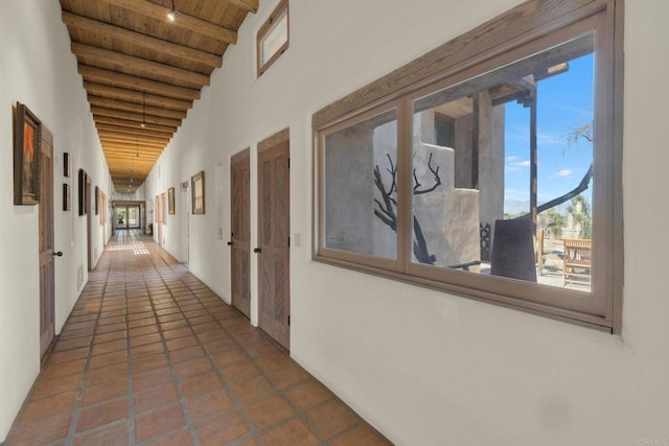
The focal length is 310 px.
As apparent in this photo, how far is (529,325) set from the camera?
1128 mm

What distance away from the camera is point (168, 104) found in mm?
6023

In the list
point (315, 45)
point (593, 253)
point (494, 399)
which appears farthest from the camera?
point (315, 45)

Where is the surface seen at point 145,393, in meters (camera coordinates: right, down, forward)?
(-1.31, 1.18, 2.14)

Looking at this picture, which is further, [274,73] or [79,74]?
[79,74]

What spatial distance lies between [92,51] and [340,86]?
13.8ft

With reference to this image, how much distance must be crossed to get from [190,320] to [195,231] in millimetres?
2819

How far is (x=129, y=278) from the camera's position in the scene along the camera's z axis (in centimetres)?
584

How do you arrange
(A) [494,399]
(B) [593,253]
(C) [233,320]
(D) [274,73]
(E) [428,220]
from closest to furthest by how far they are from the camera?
(B) [593,253], (A) [494,399], (E) [428,220], (D) [274,73], (C) [233,320]

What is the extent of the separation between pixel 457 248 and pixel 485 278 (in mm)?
311

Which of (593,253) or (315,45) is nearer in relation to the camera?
(593,253)

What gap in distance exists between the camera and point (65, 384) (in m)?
2.24

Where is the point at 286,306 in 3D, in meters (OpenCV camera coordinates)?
(-0.44, 0.78, 2.87)

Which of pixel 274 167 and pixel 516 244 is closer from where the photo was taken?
pixel 516 244

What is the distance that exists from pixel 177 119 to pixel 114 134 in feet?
8.57

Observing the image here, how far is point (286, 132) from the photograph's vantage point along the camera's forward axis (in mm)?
2783

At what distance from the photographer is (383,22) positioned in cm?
171

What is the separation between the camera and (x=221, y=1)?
3348mm

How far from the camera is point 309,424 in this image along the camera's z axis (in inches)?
73.2

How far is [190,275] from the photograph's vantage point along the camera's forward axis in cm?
621

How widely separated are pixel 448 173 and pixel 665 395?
3.81 feet

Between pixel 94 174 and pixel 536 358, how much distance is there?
27.8 feet

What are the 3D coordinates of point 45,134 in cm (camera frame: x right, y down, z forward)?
(-255, -78, 272)
